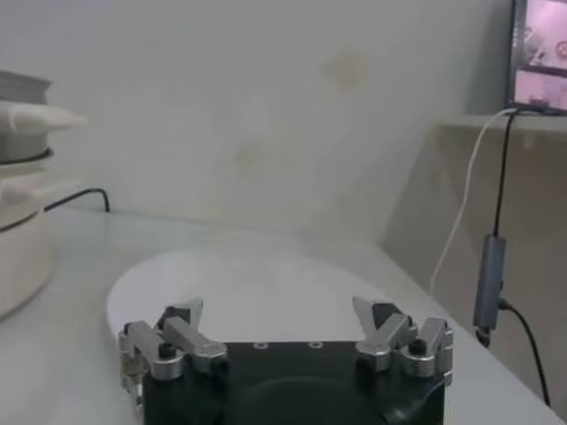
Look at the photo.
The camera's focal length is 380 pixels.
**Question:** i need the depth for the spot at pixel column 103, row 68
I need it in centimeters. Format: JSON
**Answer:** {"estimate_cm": 66.7}

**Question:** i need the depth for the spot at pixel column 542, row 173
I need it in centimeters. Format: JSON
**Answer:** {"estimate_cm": 68.3}

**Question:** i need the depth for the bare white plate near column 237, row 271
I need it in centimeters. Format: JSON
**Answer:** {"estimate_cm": 50.6}

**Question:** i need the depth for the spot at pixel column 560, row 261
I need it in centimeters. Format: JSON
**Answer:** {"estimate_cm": 68.3}

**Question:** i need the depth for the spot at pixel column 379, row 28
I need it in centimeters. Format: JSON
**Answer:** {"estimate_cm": 70.2}

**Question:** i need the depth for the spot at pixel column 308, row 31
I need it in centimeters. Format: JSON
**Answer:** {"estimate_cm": 69.2}

